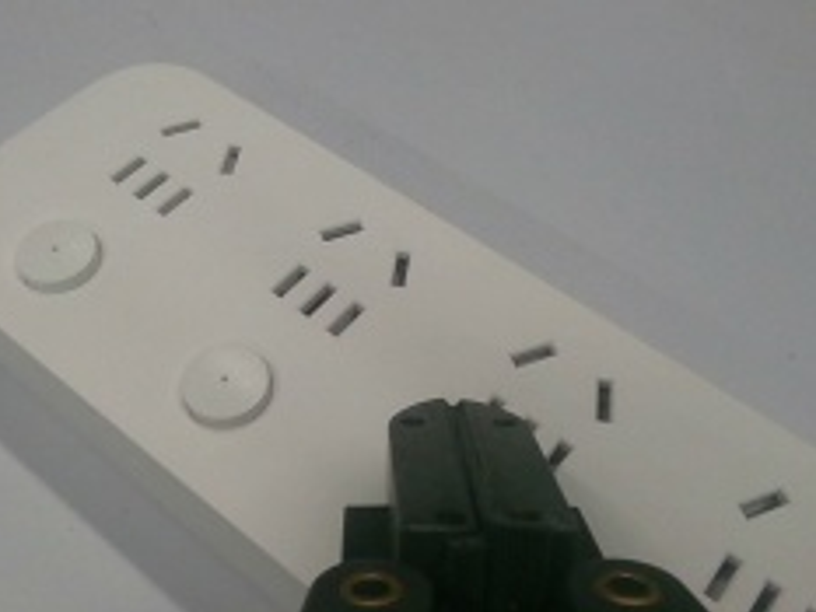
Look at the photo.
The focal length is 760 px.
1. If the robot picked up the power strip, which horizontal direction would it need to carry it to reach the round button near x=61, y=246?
left
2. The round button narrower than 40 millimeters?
yes
